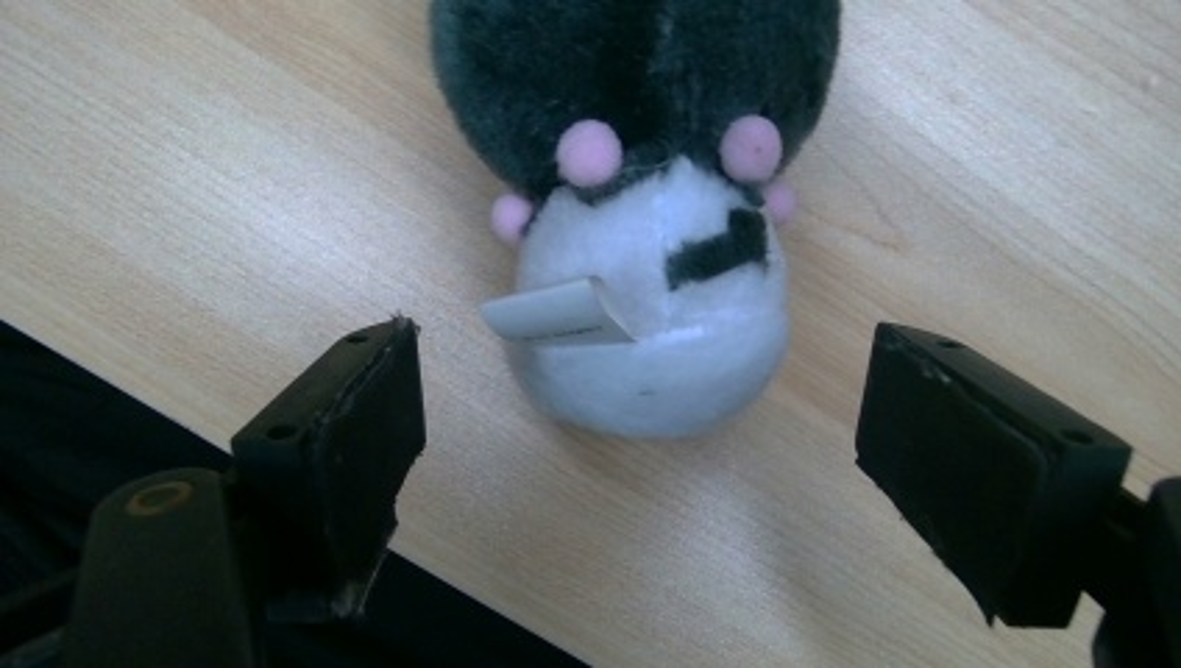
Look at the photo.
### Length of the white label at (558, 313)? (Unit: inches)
It measures roughly 0.7 in.

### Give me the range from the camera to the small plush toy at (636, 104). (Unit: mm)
Its depth is about 93 mm.

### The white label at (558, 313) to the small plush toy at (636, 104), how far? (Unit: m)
~0.035 m

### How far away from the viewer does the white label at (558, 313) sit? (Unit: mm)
Somewhere near 84 mm.

